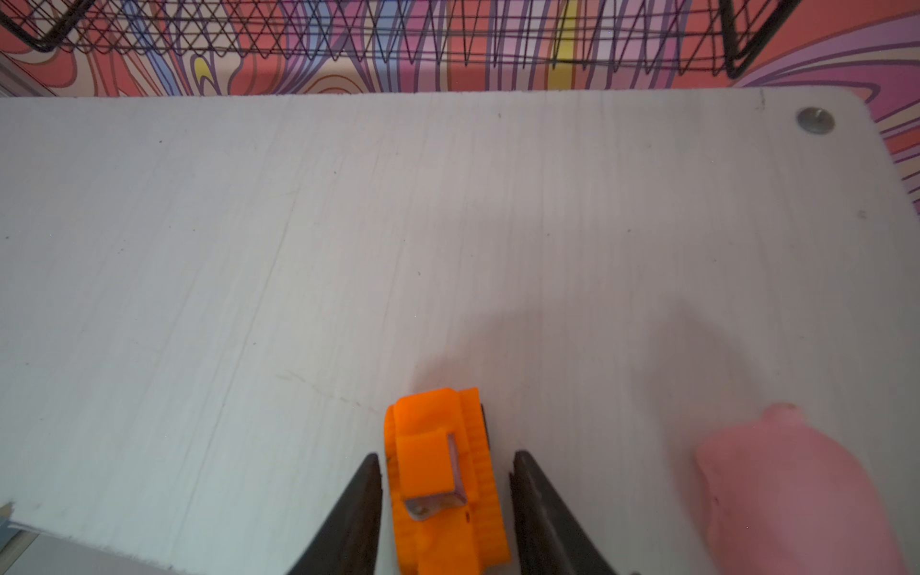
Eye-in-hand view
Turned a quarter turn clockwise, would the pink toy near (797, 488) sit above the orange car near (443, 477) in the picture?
no
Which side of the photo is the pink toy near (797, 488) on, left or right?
right
